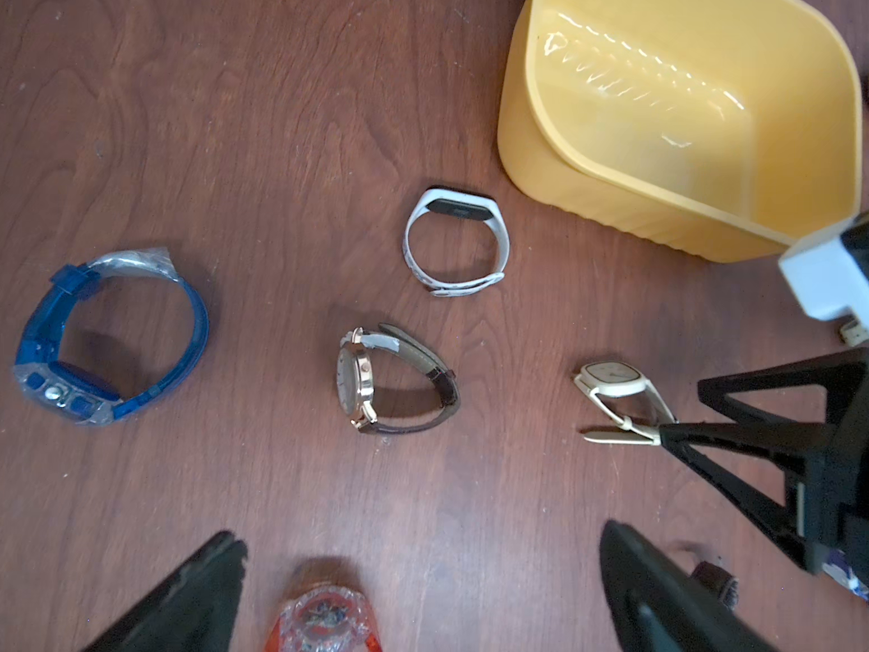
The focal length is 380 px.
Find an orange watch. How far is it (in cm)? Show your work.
Location: (326, 619)
Opposite edges: (277, 617), (374, 617)
Span in pixels = 374 - 277 = 97 px
Physical span ≈ 4.7 cm
Distance = focal length × physical span / span in pixels = 380 × 4.7 / 97 = 18.4 cm
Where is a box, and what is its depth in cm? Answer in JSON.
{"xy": [654, 124], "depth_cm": 29.4}
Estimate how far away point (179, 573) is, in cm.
7.4
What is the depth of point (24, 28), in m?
0.20
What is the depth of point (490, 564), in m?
0.23
